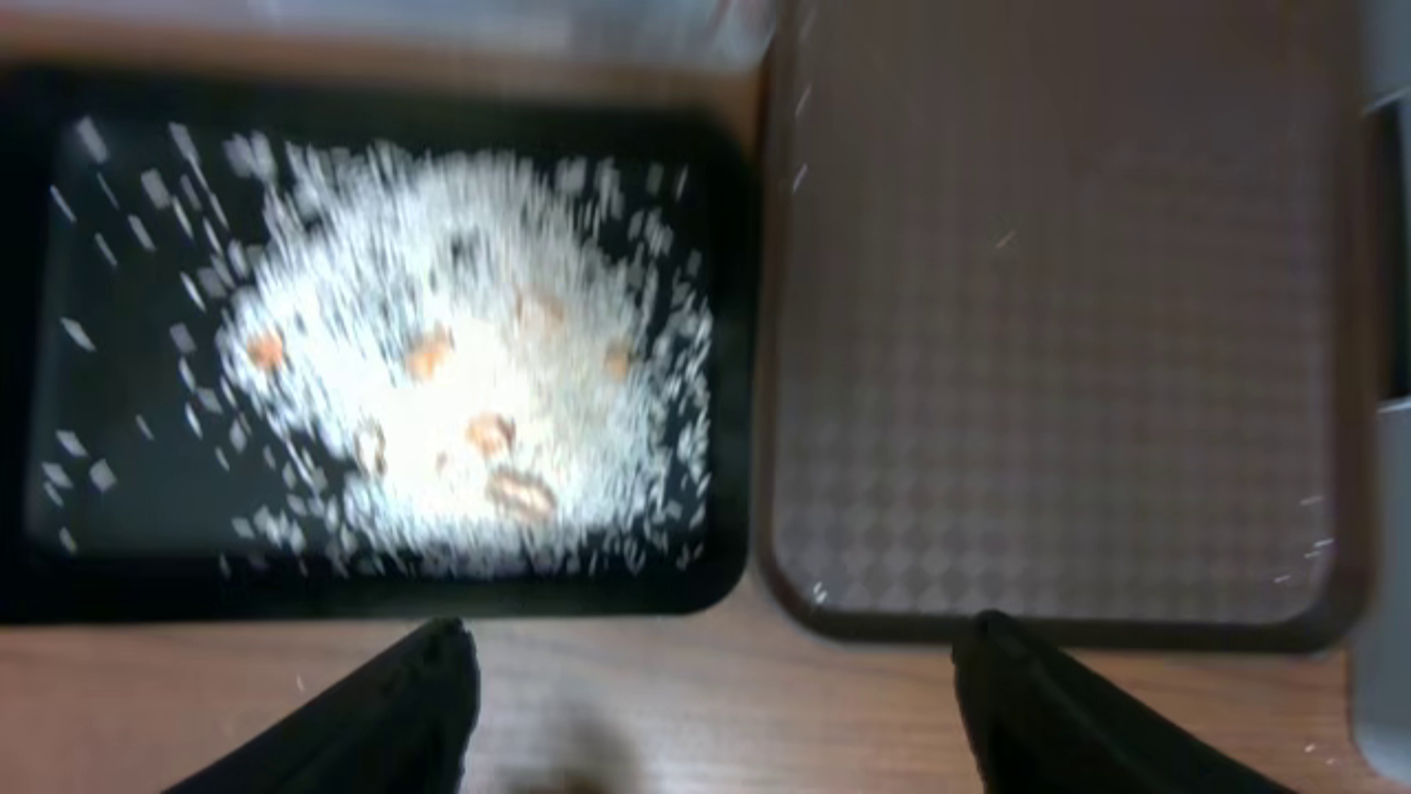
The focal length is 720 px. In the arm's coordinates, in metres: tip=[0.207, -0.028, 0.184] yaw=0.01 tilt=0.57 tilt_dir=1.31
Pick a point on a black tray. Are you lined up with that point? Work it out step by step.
Black tray: at (164, 565)
Where the gripper would land: (627, 524)
Error right in the picture: about -0.169 m
Error up in the picture: about -0.015 m
Picture right, in the arm's axes = (cos(yaw), sin(yaw)) = (cos(0.01), sin(0.01)) = (1.000, 0.010)
Picture up, in the arm's axes = (-sin(yaw), cos(yaw)) = (-0.010, 1.000)
Move = error right * picture right + error up * picture up = -0.169 * (1.000, 0.010) + (-0.015) * (-0.010, 1.000) = (-0.169, -0.017) m
Target = tip + move = (0.207, -0.028) + (-0.169, -0.017) = (0.038, -0.045) m
Distance to move = sqrt((-0.169)^2 + (-0.017)^2) = 0.170 m
Lined up (within 0.02 m)? 0.170 >= 0.02, so no
